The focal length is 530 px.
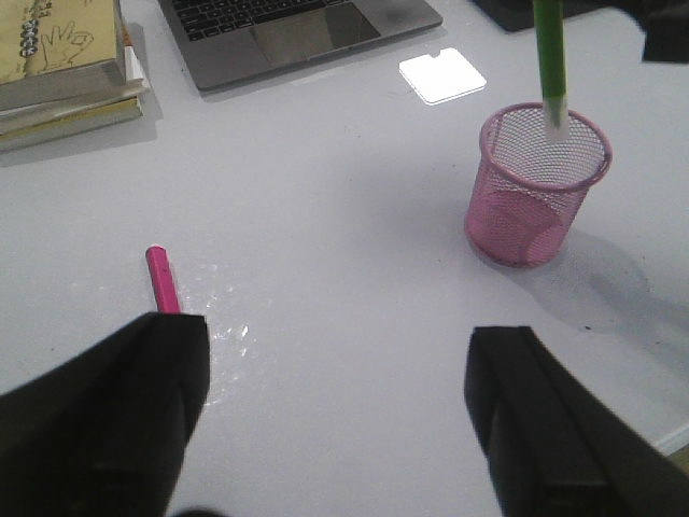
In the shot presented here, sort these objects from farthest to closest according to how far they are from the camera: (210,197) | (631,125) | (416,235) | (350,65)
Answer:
1. (350,65)
2. (631,125)
3. (210,197)
4. (416,235)

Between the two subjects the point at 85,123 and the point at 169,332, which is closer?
the point at 169,332

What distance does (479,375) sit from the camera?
4.06 inches

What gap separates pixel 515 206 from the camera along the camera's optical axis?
376 mm

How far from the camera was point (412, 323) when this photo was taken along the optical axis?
0.400 m

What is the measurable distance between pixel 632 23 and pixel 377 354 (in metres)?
0.531

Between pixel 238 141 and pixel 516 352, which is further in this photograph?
pixel 238 141

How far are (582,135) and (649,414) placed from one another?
19.7 centimetres

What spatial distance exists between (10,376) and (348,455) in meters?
0.249

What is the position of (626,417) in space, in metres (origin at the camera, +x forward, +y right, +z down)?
(0.354, 0.186, 0.121)

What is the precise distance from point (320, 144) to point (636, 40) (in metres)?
0.397

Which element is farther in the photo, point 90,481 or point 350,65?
point 350,65

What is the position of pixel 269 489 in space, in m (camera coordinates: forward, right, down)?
(0.332, -0.047, 0.159)

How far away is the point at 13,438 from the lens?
0.068m

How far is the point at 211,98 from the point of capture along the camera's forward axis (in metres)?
0.572

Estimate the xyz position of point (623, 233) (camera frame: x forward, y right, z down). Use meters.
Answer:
(0.447, 0.234, -0.001)

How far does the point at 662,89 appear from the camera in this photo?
561mm

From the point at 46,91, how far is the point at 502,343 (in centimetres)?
53.7

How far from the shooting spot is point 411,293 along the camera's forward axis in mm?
415

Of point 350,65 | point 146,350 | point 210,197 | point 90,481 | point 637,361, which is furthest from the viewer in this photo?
point 350,65

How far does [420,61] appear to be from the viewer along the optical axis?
60.2 cm

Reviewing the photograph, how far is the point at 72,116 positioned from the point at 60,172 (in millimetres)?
64

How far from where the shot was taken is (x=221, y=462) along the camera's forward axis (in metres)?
0.342
